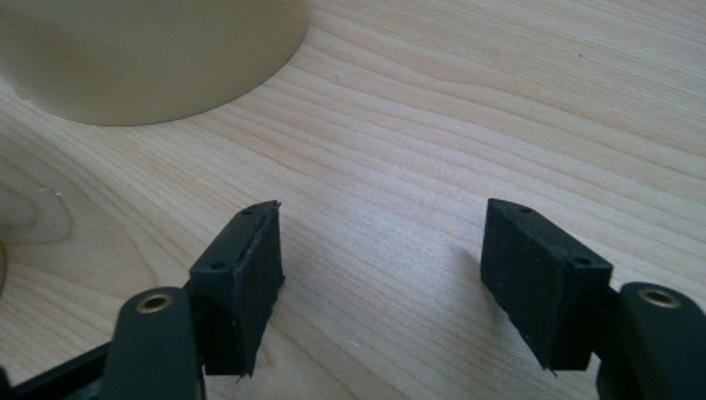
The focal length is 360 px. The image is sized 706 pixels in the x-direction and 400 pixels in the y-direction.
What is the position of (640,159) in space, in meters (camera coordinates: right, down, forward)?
(0.103, -0.014, 0.129)

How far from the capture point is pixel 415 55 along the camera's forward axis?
0.156 m

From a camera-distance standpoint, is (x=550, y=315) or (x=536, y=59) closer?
(x=550, y=315)

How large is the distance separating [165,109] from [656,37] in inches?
8.33

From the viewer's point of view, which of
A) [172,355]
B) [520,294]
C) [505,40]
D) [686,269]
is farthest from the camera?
[505,40]

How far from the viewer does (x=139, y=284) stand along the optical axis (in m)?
0.105

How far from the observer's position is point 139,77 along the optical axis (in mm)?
117

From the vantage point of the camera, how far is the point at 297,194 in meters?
0.121

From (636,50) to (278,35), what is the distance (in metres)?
0.155

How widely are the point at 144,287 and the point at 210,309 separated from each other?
5.7cm

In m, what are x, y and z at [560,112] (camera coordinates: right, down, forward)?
(0.081, -0.034, 0.140)

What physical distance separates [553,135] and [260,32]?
0.375ft

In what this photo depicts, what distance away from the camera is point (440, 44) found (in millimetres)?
160

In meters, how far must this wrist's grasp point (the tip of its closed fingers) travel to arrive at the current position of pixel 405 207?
0.011

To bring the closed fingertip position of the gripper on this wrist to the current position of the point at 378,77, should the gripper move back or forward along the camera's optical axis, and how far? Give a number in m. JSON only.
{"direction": "forward", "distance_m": 0.037}

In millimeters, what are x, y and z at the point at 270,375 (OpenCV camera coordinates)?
(-21, 45, 93)

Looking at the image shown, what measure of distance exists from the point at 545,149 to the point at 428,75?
0.054 meters

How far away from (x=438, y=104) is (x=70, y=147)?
5.44 inches

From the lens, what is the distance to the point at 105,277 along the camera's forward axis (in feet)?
0.348

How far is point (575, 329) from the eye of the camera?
0.210 ft

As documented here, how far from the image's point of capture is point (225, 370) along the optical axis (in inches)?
2.55

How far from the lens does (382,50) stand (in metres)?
0.158

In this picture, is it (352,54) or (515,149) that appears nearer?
(515,149)

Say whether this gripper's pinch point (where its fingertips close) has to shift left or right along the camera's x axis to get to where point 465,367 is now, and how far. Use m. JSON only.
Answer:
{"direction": "right", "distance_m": 0.021}

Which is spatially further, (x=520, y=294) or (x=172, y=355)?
(x=520, y=294)

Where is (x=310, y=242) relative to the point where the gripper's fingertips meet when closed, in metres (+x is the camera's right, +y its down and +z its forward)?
(-0.022, 0.007, 0.000)

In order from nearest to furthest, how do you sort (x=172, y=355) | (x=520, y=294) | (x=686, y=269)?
(x=172, y=355) < (x=520, y=294) < (x=686, y=269)
